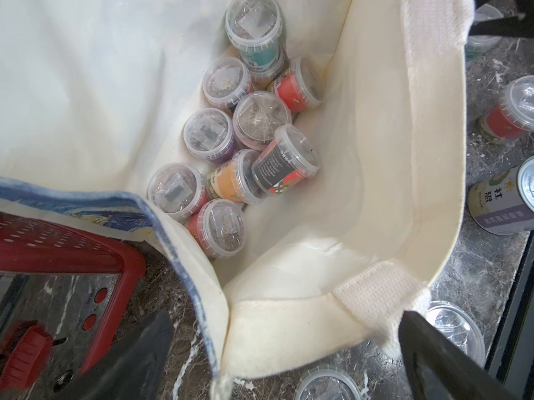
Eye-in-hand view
Laterally, the metal can @ x=532, y=193 lies away from the gripper tips by 0.265 m to the right.
The lateral correction needed for the red toaster @ x=34, y=270 is to the left.
The gripper's remaining advance to be level with the red toaster @ x=34, y=270 is 0.095 m.
The camera is separated from the metal can @ x=532, y=193 by 0.253 m.
